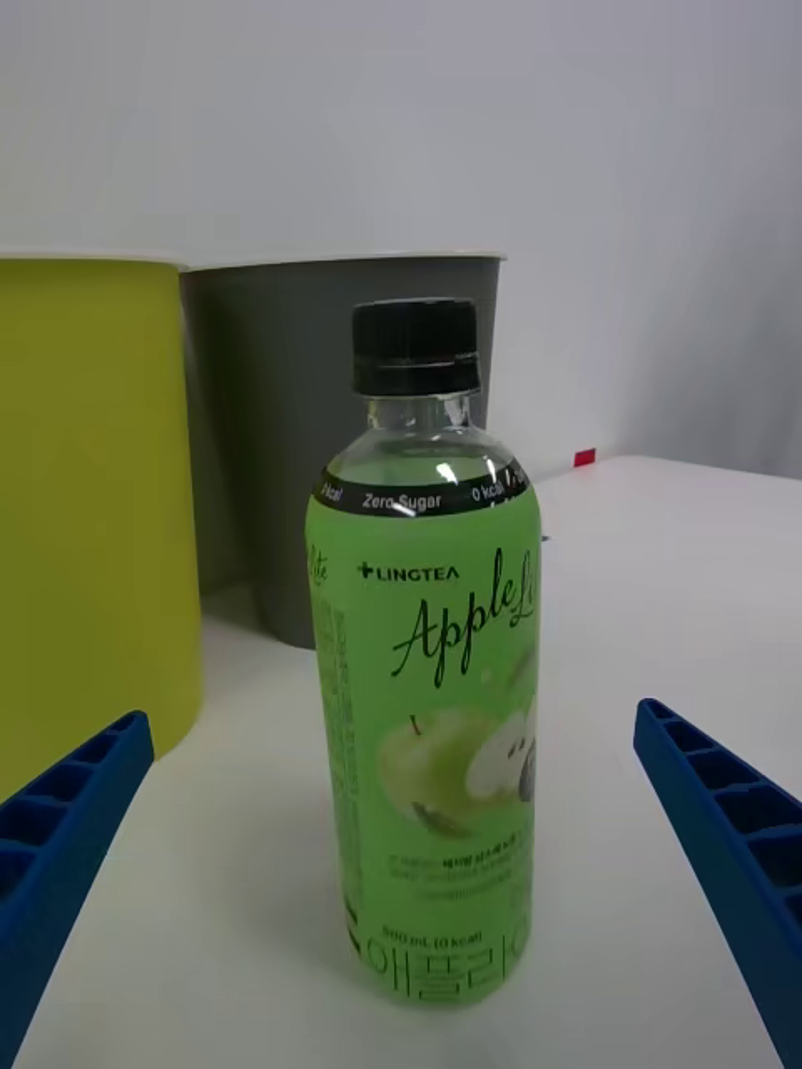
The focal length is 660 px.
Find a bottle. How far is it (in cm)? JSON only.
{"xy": [428, 668], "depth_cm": 15.9}
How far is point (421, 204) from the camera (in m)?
0.554
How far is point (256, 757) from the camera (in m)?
0.322
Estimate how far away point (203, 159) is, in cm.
43.2
